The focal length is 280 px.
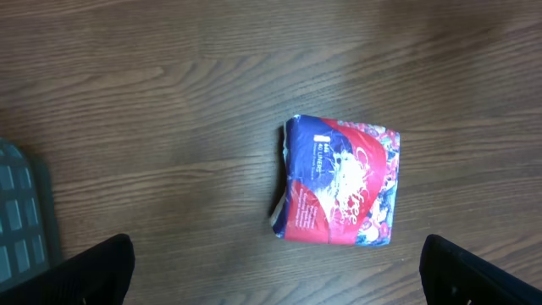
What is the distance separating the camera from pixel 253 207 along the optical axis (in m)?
0.334

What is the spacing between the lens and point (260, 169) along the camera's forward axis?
0.338m

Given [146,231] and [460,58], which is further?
[460,58]

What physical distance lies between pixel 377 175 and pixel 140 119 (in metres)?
0.280

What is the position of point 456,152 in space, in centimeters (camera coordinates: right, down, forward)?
(24.1, -0.2, 35.9)

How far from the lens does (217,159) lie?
1.096 ft

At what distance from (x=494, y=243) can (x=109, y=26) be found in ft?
1.844

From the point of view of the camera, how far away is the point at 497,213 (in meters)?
0.358

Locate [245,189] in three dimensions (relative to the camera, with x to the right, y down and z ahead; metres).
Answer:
(-0.034, 0.043, 0.335)

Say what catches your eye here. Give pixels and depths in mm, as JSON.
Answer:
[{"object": "packet", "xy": [344, 182], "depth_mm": 281}]

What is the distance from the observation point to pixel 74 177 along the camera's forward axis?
0.320 metres

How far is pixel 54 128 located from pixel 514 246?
59.5 cm

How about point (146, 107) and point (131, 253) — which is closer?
point (131, 253)

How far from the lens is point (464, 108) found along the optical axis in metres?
0.365

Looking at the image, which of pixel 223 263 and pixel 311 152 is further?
pixel 223 263

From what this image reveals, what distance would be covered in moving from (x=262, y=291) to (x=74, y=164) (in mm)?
269

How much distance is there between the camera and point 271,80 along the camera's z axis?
346mm

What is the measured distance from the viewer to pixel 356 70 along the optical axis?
1.168 feet
